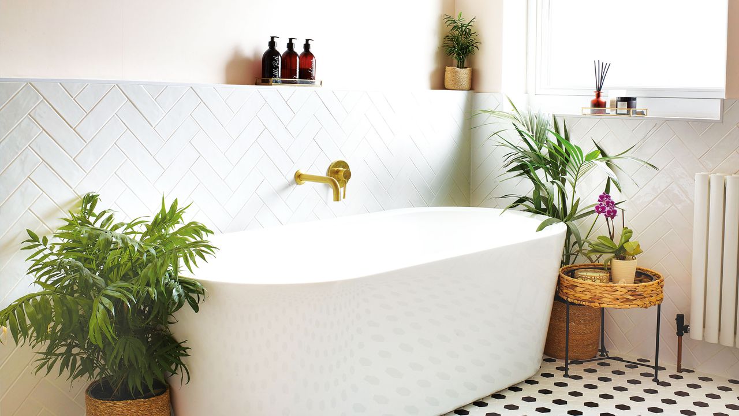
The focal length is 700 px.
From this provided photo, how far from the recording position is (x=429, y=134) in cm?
364

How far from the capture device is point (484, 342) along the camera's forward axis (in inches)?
107

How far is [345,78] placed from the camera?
337cm

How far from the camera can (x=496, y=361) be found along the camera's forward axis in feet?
9.32

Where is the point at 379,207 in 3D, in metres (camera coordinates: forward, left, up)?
(3.46, -0.05, 0.00)

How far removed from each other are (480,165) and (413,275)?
1.65 meters

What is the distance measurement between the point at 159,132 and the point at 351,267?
101 centimetres

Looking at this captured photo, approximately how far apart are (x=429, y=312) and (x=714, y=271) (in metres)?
1.34

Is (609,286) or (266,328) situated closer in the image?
(266,328)

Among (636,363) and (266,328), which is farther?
(636,363)

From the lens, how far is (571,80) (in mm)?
3660

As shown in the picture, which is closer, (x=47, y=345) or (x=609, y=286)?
(x=47, y=345)

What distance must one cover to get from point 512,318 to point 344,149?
108 centimetres

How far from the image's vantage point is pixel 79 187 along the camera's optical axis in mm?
2387

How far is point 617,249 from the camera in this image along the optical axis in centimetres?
305

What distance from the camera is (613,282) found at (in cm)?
306

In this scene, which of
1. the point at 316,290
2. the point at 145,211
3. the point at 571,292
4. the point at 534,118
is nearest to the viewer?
the point at 316,290

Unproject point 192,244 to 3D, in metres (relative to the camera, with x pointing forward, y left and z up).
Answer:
(2.10, 0.53, -0.11)

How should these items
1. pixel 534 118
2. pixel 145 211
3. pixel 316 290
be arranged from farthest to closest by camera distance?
pixel 534 118 > pixel 145 211 > pixel 316 290

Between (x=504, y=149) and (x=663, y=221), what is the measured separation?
35.1 inches

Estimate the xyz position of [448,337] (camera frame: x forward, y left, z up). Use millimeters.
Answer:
(2555, -287, -473)

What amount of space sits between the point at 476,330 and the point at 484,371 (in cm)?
22

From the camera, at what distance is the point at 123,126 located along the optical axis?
2484mm
